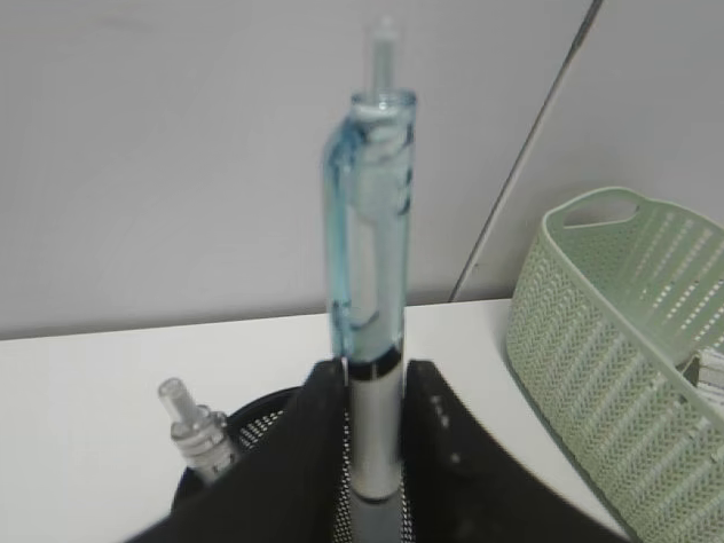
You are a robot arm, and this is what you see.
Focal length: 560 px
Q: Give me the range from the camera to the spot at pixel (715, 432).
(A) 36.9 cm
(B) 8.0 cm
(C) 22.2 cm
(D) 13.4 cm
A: C
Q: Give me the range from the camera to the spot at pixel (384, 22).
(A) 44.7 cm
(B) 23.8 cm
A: B
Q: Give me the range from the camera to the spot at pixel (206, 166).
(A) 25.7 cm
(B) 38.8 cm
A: A
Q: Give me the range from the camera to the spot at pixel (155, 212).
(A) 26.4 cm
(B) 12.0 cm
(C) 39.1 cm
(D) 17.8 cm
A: A
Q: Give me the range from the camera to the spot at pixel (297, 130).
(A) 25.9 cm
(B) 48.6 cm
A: A
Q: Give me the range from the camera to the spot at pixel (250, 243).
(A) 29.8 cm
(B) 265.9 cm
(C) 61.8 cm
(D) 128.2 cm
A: A
